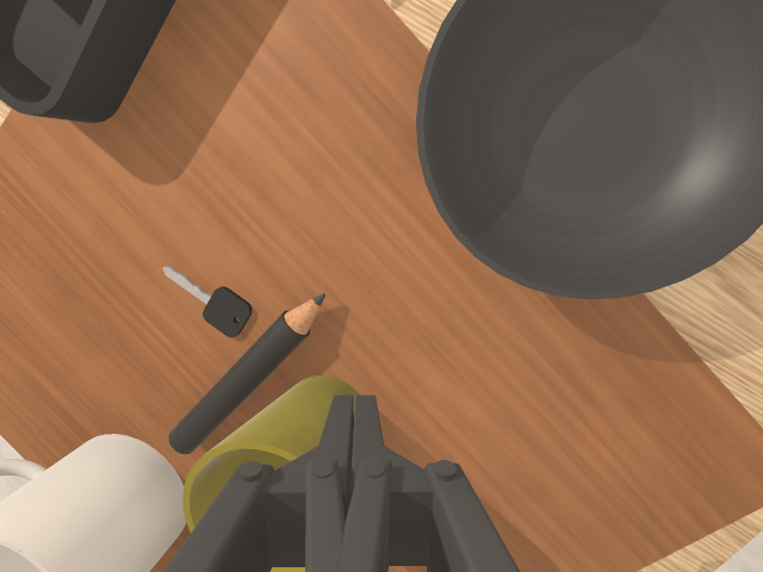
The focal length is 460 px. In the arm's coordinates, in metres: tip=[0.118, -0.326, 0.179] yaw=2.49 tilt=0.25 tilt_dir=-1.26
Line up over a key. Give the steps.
Key: at (217, 304)
Spot straight below the gripper: (410, 309)
Offset right in the picture ≈ -0.109 m
Offset up in the picture ≈ -0.002 m
Picture right, in the arm's axes = (cos(yaw), sin(yaw)) = (cos(2.49), sin(2.49)) = (-0.795, 0.606)
Picture up, in the arm's axes = (-sin(yaw), cos(yaw)) = (-0.606, -0.795)
Move = offset right × picture right + offset up × picture up = -0.109 × (-0.795, 0.606) + (-0.002) × (-0.606, -0.795) = (0.088, -0.064) m
Goal = tip + move = (0.118, -0.326) + (0.088, -0.064) = (0.206, -0.390) m
Length of the move = √(0.088² + (-0.064)²) = 0.109 m
Lined up already (within 0.02 m)? 0.109 ≥ 0.02, so no
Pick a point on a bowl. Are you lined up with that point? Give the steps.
Bowl: at (596, 138)
Spot straight below the gripper: (410, 309)
Offset right in the picture ≈ 0.081 m
Offset up in the picture ≈ 0.084 m
Picture right, in the arm's axes = (cos(yaw), sin(yaw)) = (cos(2.49), sin(2.49)) = (-0.795, 0.606)
Picture up, in the arm's axes = (-sin(yaw), cos(yaw)) = (-0.606, -0.795)
Move = offset right × picture right + offset up × picture up = 0.081 × (-0.795, 0.606) + 0.084 × (-0.606, -0.795) = (-0.115, -0.018) m
Goal = tip + move = (0.118, -0.326) + (-0.115, -0.018) = (0.003, -0.344) m
Length of the move = √((-0.115)² + (-0.018)²) = 0.116 m
Lined up (within 0.02 m)? 0.116 ≥ 0.02, so no
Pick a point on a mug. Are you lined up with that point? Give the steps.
Mug: at (92, 510)
Spot straight below the gripper: (410, 309)
Offset right in the picture ≈ -0.161 m
Offset up in the picture ≈ -0.105 m
Picture right, in the arm's axes = (cos(yaw), sin(yaw)) = (cos(2.49), sin(2.49)) = (-0.795, 0.606)
Picture up, in the arm's axes = (-sin(yaw), cos(yaw)) = (-0.606, -0.795)
Move = offset right × picture right + offset up × picture up = -0.161 × (-0.795, 0.606) + (-0.105) × (-0.606, -0.795) = (0.192, -0.014) m
Goal = tip + move = (0.118, -0.326) + (0.192, -0.014) = (0.310, -0.340) m
Length of the move = √(0.192² + (-0.014)²) = 0.193 m
Lined up (within 0.02 m)? 0.193 ≥ 0.02, so no
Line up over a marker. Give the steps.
Marker: at (244, 375)
Spot straight below the gripper: (410, 309)
Offset right in the picture ≈ -0.086 m
Offset up in the picture ≈ -0.037 m
Picture right, in the arm's axes = (cos(yaw), sin(yaw)) = (cos(2.49), sin(2.49)) = (-0.795, 0.606)
Picture up, in the arm's axes = (-sin(yaw), cos(yaw)) = (-0.606, -0.795)
Move = offset right × picture right + offset up × picture up = -0.086 × (-0.795, 0.606) + (-0.037) × (-0.606, -0.795) = (0.091, -0.023) m
Goal = tip + move = (0.118, -0.326) + (0.091, -0.023) = (0.209, -0.349) m
Length of the move = √(0.091² + (-0.023)²) = 0.094 m
Lined up already (within 0.02 m)? 0.094 ≥ 0.02, so no
